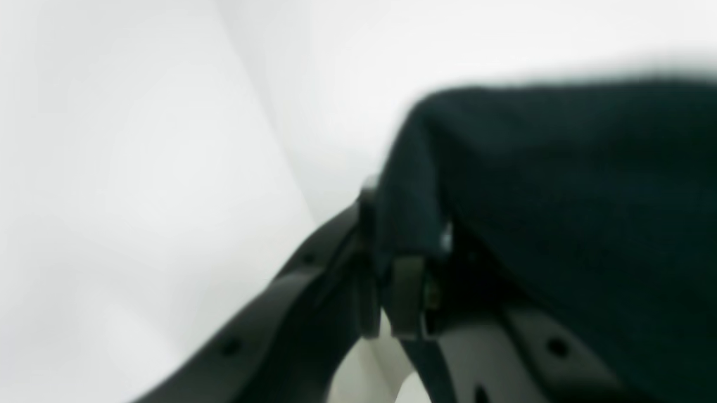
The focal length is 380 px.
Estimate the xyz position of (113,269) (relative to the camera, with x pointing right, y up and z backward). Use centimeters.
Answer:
(-26.6, -7.5, -44.5)

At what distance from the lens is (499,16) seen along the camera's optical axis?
43.5 cm

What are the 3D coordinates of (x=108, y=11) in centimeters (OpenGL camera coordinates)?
(-28.0, 21.3, -47.1)

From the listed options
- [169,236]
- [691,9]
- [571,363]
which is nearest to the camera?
[571,363]

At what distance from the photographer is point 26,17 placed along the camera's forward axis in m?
0.410

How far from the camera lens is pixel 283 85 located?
1.998ft

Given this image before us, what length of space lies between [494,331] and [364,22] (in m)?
0.510

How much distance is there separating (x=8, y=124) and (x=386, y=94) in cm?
40.3

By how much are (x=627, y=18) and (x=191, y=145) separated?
0.538 m

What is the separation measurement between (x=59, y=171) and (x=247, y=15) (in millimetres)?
322

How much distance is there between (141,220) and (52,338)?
14.4 cm

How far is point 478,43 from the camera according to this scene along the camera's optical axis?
18.06 inches

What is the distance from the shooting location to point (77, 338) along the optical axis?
41.2 cm

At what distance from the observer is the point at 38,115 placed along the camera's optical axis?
411 mm

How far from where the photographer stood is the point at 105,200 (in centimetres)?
44.8

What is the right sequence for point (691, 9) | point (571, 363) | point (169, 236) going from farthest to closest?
1. point (169, 236)
2. point (691, 9)
3. point (571, 363)

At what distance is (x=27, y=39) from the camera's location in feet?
1.343

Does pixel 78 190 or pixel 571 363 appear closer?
pixel 571 363

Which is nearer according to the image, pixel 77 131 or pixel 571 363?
pixel 571 363

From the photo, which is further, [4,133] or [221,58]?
[221,58]

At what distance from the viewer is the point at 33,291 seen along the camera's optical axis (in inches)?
15.37

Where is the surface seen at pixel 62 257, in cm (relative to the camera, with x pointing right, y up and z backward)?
(-29.5, -5.8, -41.2)

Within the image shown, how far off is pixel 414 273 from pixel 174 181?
0.487 m
